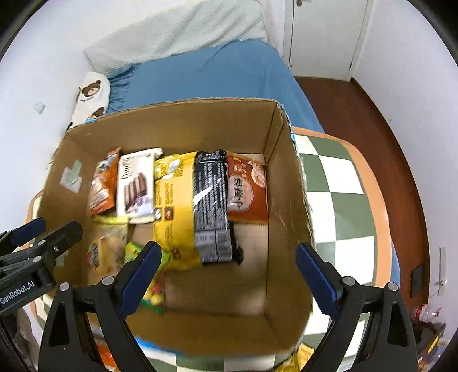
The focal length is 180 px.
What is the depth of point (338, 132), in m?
1.121
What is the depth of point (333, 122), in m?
1.159
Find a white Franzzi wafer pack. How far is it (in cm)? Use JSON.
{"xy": [135, 189], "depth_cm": 22.1}
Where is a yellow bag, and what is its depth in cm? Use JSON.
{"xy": [174, 209], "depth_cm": 20.1}
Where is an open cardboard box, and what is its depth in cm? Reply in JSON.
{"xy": [286, 206], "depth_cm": 17.2}
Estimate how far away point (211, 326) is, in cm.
15.7
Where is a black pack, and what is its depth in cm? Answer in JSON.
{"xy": [210, 206], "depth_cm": 20.0}
